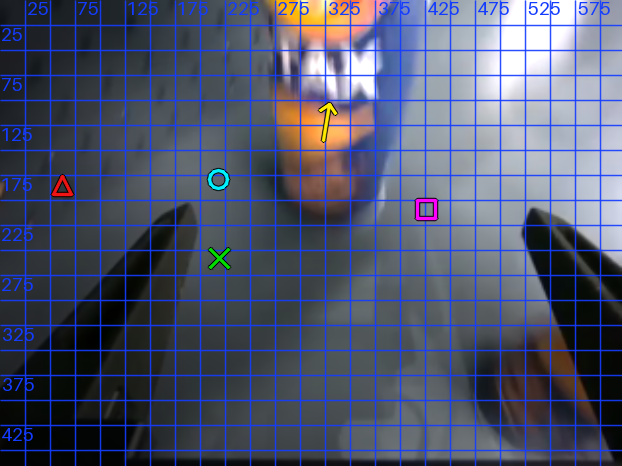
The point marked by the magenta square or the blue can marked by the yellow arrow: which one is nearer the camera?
The blue can marked by the yellow arrow.
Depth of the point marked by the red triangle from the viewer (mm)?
258 mm.
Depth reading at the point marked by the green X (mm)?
243 mm.
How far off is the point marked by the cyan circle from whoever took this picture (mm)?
269 mm.
